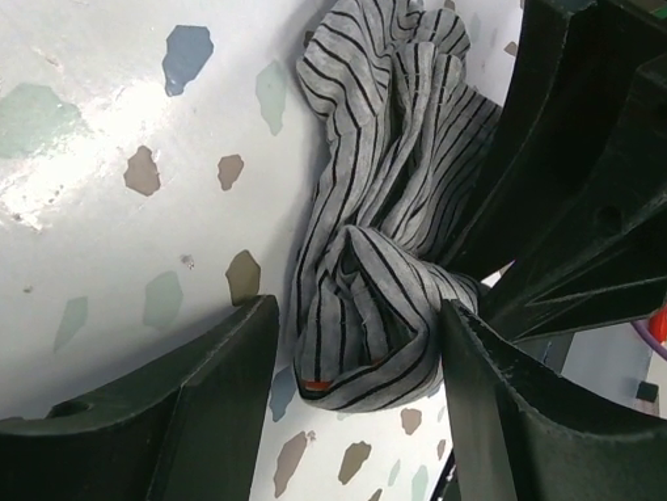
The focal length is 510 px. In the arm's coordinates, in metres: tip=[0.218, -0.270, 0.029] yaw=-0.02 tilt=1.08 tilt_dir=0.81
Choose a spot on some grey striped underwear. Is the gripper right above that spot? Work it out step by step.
Grey striped underwear: pixel (381, 66)
Where the gripper would land: (339, 304)
Offset right in the picture ≈ 0.028 m
Offset up in the picture ≈ 0.074 m
Picture right, in the arm's axes = (cos(yaw), sin(yaw)) = (cos(-0.02), sin(-0.02)) = (1.000, -0.020)
Picture up, in the arm's axes = (-sin(yaw), cos(yaw)) = (0.020, 1.000)
Move = offset right × picture right + offset up × picture up = 0.028 × (1.000, -0.020) + 0.074 × (0.020, 1.000) = (0.029, 0.073) m
Target = tip + move = (0.218, -0.270) + (0.029, 0.073) = (0.247, -0.197) m
Length of the move = √(0.029² + 0.073²) = 0.079 m
Lined up (within 0.02 m)? 0.079 ≥ 0.02, so no
